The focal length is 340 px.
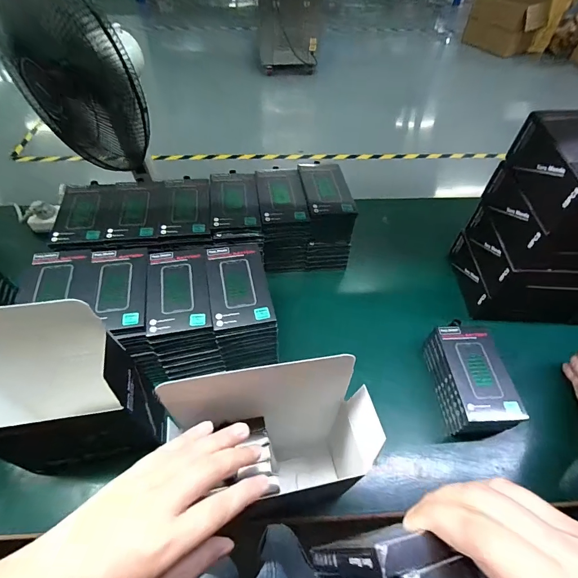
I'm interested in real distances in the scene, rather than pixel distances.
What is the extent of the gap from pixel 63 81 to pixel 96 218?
0.461 m

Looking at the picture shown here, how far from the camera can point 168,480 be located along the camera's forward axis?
22.0 cm

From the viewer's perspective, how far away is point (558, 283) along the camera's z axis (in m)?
0.493

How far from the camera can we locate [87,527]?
20.8cm

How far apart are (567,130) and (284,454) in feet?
1.696

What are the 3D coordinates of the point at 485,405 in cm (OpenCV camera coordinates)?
(24.7, 14.6, 43.0)

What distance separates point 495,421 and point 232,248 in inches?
16.09

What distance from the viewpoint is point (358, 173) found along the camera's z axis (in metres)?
2.194

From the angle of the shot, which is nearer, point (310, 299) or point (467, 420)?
point (467, 420)

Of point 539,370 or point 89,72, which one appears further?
point 89,72

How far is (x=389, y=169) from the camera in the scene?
2148 mm

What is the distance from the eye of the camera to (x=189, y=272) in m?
0.468

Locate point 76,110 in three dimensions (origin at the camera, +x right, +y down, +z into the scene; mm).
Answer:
(-505, -426, 815)

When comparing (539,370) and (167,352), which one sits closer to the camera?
(167,352)

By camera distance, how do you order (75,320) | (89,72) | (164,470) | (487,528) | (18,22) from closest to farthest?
(487,528) → (164,470) → (75,320) → (18,22) → (89,72)

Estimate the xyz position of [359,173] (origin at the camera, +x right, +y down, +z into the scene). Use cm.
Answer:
(45.3, -74.2, 219.1)

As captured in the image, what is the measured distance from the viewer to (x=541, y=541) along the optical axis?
148mm

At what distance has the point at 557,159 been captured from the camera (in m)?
0.398

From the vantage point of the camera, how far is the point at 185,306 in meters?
0.434

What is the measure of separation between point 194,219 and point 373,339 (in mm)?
424

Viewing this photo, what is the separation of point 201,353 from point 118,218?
0.257 m

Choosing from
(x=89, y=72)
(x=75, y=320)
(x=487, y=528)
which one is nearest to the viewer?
(x=487, y=528)

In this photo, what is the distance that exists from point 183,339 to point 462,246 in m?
0.500
